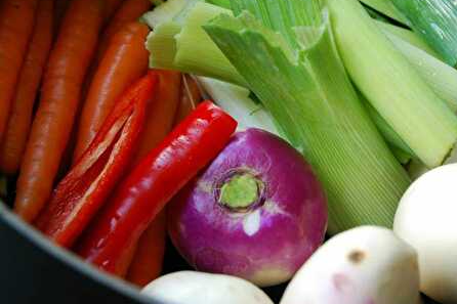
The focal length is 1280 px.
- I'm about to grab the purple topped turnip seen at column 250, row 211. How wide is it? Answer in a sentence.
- The purple topped turnip seen at column 250, row 211 measures 0.070 meters across.
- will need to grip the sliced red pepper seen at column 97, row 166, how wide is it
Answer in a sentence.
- The sliced red pepper seen at column 97, row 166 is approximately 0.021 meters in width.
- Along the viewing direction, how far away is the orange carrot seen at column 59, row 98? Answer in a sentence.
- From the lens, the orange carrot seen at column 59, row 98 is about 0.657 meters away.
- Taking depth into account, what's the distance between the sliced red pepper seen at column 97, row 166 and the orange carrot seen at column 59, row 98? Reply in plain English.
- Straight-line distance, the sliced red pepper seen at column 97, row 166 to the orange carrot seen at column 59, row 98: 0.059 meters.
